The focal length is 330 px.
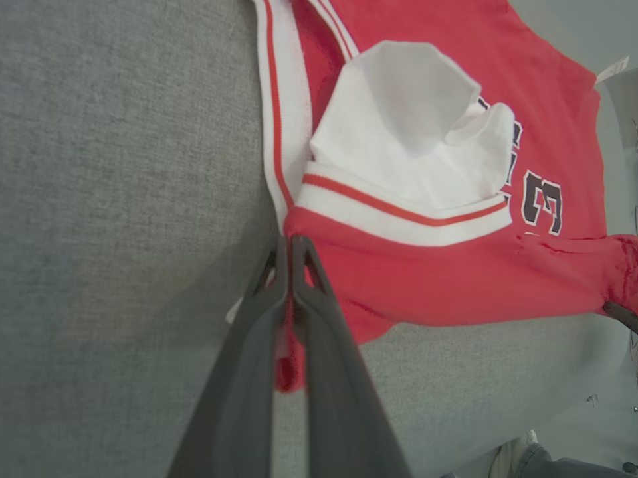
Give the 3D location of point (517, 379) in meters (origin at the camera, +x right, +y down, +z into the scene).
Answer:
(0.159, 0.113, 0.279)

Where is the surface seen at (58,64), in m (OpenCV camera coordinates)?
(-0.078, -0.053, 0.085)

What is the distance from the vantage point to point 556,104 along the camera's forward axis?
0.32 metres

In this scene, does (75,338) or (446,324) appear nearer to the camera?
(75,338)

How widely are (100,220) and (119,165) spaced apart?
0.061 feet

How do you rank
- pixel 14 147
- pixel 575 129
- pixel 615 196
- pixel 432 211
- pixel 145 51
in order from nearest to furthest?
1. pixel 14 147
2. pixel 145 51
3. pixel 432 211
4. pixel 575 129
5. pixel 615 196

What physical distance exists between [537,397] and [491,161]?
0.24 metres

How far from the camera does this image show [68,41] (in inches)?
3.39

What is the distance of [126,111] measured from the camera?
0.317ft

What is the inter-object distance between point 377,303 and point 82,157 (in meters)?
0.14

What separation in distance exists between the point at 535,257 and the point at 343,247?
7.10 inches

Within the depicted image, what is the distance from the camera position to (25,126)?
3.17 inches

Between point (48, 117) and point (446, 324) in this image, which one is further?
point (446, 324)

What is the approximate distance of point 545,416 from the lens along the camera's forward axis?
1.087 ft

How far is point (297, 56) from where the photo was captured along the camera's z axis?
5.27 inches

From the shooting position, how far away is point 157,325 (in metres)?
0.11

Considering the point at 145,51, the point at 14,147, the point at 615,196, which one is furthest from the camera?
the point at 615,196

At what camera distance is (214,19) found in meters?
0.11

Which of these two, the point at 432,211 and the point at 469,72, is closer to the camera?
the point at 432,211

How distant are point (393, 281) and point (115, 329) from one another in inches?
4.91

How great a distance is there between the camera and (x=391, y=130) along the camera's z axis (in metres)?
0.16

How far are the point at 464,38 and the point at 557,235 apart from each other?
0.617 feet

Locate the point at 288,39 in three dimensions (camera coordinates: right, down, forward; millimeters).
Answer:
(-12, -83, 130)
